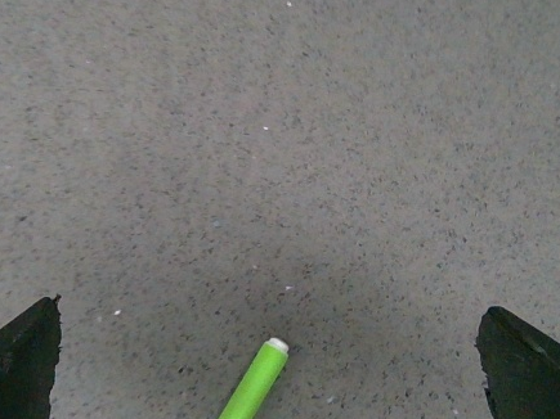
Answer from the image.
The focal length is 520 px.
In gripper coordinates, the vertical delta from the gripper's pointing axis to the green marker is 0.164 metres down.
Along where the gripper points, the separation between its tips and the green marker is 0.103 metres.
